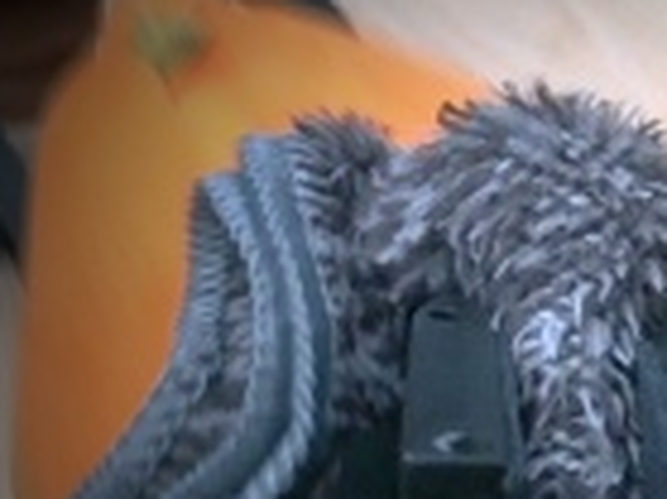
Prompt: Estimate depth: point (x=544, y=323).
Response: 8.7 cm or so.

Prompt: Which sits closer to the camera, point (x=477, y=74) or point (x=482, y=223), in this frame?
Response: That's point (x=482, y=223).

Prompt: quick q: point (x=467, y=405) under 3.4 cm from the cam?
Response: no

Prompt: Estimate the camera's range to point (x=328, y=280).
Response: Somewhere near 9.4 cm.

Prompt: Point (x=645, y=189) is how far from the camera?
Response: I'd estimate 9.5 cm.

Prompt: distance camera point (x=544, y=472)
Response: About 8.1 cm from the camera.

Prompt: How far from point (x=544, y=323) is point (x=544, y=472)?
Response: My estimate is 1.3 cm.

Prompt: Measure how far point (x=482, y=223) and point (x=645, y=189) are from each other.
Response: I'd say 1.6 cm.

